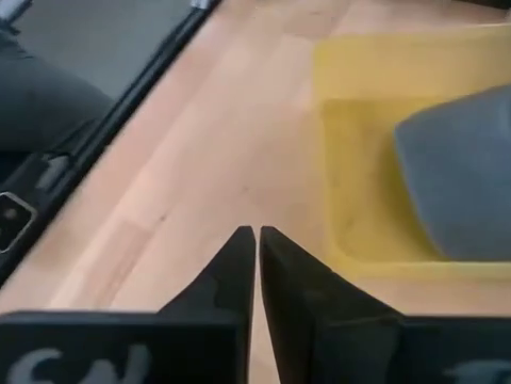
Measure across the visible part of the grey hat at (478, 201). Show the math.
Actual span ≈ 11.0 cm
Endpoints: (478, 94), (478, 260)
Span in the image = 260 - 94 = 166 px
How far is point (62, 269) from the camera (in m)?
0.29
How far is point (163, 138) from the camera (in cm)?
34.3
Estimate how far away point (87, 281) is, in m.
0.29
